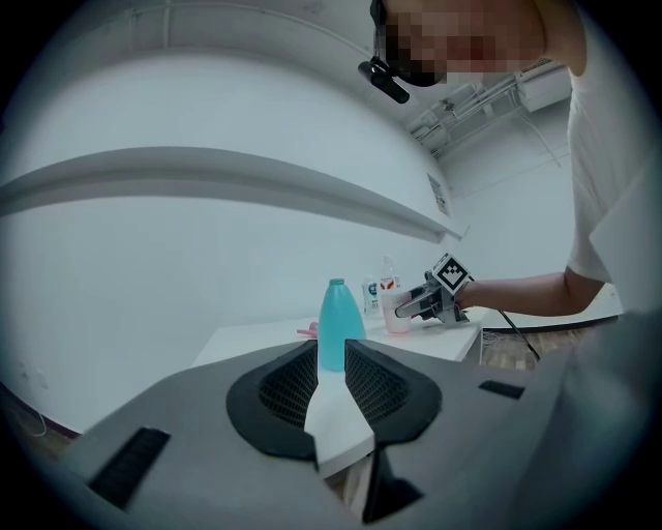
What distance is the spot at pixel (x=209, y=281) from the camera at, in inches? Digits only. 21.4
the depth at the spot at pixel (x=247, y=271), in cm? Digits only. 63.2
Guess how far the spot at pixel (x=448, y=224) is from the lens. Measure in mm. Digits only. 1688
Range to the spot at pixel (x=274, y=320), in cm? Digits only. 65.4
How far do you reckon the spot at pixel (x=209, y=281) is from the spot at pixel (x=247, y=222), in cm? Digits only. 31.2
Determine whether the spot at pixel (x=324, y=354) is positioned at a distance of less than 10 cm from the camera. No.
